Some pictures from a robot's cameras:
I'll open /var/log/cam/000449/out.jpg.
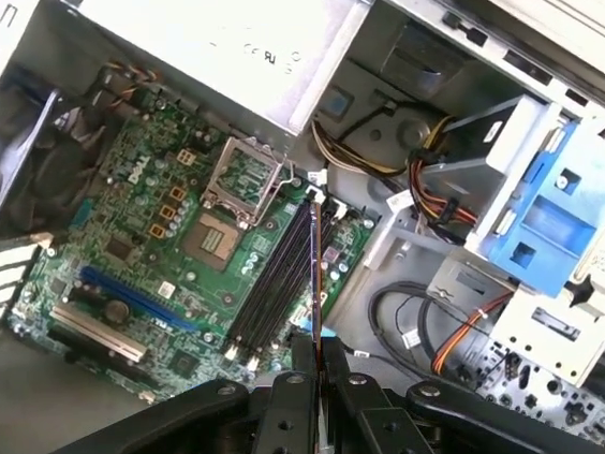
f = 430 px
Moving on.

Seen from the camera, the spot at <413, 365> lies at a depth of 0.37m.
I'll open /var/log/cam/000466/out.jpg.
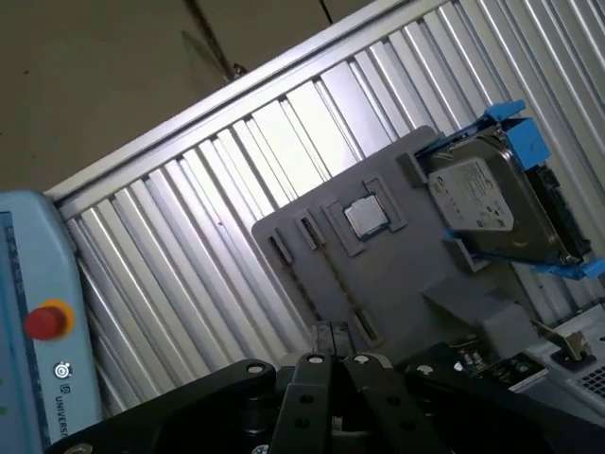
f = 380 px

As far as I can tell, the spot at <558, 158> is 0.38m from the camera.
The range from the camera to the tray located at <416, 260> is 0.37m.
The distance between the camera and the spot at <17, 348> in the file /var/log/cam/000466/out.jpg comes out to 0.35m.
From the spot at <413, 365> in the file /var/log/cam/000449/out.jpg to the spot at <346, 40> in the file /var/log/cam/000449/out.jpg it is 0.27m.
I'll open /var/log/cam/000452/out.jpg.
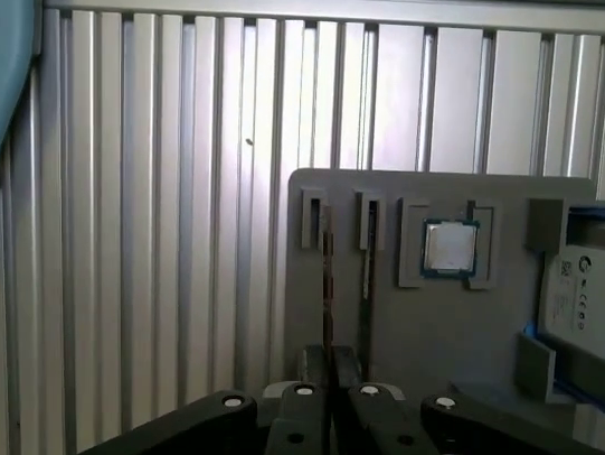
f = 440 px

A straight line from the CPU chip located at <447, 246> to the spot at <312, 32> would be 0.16m long.
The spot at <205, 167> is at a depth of 0.29m.
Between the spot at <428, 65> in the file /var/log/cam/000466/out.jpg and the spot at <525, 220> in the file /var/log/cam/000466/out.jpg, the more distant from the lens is the spot at <428, 65> in the file /var/log/cam/000466/out.jpg.
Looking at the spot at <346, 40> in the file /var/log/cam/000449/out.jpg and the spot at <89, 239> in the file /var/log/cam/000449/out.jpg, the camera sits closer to the spot at <346, 40> in the file /var/log/cam/000449/out.jpg.
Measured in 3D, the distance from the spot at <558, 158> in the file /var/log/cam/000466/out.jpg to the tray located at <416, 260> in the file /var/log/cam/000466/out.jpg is 0.18m.
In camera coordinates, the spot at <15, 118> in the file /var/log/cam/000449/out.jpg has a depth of 0.22m.
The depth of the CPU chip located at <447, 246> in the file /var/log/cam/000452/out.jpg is 0.28m.
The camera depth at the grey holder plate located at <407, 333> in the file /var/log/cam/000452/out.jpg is 0.30m.
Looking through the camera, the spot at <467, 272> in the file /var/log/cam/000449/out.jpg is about 0.34m away.
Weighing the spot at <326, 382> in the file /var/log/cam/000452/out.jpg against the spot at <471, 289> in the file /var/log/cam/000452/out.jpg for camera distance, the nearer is the spot at <326, 382> in the file /var/log/cam/000452/out.jpg.
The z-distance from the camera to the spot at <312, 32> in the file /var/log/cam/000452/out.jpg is 0.29m.
